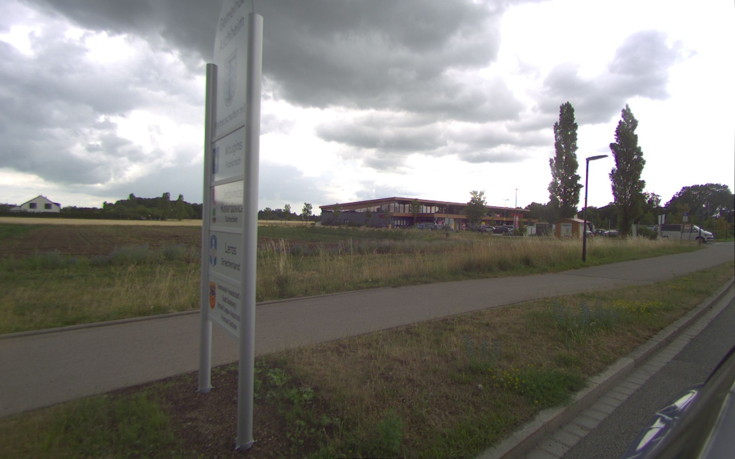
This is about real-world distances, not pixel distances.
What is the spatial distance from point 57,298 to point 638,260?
20.0 meters

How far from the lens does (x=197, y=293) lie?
8.10 m

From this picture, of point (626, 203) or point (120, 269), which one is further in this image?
point (626, 203)

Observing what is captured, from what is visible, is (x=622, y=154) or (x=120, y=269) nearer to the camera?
(x=120, y=269)

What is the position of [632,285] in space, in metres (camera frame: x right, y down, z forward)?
(6.09, 1.32, 8.57)

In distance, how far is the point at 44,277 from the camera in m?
10.6

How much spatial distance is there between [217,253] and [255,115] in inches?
657

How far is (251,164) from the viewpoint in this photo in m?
2.26

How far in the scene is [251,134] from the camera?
7.41 feet

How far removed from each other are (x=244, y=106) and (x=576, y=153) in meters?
56.6

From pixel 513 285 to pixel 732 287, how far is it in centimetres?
541

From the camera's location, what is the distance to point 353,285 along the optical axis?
8331 millimetres

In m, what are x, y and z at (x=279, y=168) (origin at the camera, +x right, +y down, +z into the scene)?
(-0.52, -0.34, 2.40)

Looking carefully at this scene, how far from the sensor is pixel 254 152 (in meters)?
2.23

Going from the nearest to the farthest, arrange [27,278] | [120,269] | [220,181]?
1. [220,181]
2. [27,278]
3. [120,269]

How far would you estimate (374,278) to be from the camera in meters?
9.17

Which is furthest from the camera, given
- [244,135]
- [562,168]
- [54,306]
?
[562,168]

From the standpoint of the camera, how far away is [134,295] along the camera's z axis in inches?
302

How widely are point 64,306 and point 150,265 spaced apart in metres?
7.74

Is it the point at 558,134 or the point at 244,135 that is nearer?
the point at 244,135

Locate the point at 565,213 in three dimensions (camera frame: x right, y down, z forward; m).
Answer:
(26.86, -1.54, 50.23)

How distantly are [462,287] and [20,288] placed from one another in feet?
33.1

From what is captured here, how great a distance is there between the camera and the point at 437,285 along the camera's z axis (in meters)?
8.77
